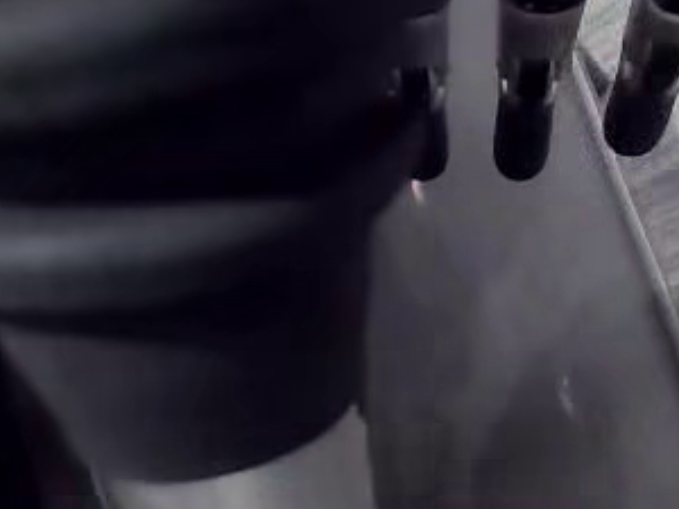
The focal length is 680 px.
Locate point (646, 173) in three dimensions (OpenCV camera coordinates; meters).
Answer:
(0.273, -0.073, 0.593)

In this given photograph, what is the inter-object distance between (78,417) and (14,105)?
0.094 feet

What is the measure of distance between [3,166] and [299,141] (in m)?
0.022

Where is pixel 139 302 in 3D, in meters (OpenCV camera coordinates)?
(-0.016, 0.004, 0.056)

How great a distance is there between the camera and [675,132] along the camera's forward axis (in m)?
0.580

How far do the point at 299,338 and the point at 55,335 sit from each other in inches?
0.80

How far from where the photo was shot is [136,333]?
58 mm

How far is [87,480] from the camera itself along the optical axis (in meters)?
0.103

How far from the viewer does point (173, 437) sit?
0.062m

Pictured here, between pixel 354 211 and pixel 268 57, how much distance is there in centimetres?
1.6

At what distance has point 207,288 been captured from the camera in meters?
0.057

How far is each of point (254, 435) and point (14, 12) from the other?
0.038 metres

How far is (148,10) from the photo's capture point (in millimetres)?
48

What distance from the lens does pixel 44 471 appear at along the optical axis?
10.0cm

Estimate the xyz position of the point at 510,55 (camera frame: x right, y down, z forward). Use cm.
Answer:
(3.6, -4.1, 14.4)

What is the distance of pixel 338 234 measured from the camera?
6.2 centimetres

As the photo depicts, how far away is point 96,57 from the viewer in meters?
0.049

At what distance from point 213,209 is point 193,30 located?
13mm
